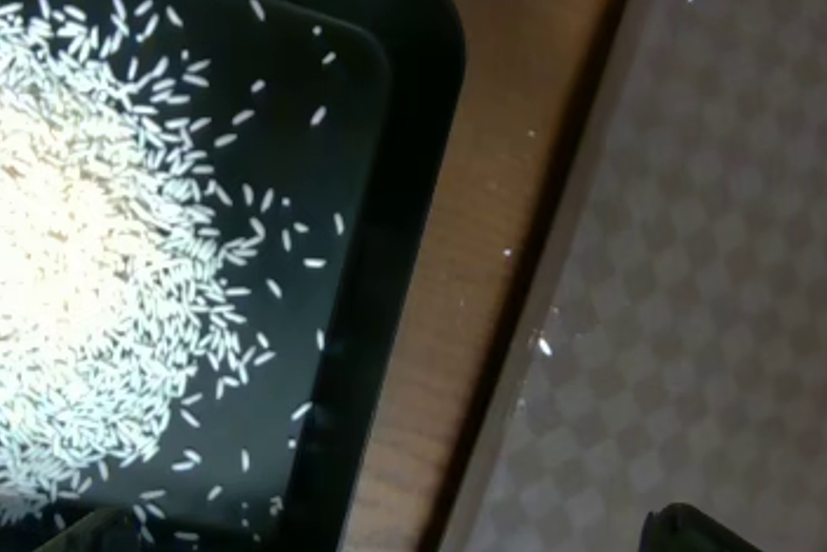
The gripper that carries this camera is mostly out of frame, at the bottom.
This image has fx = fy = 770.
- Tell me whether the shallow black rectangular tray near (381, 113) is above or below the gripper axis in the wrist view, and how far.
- up 0.6 in
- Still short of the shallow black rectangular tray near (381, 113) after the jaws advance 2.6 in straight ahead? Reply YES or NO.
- YES
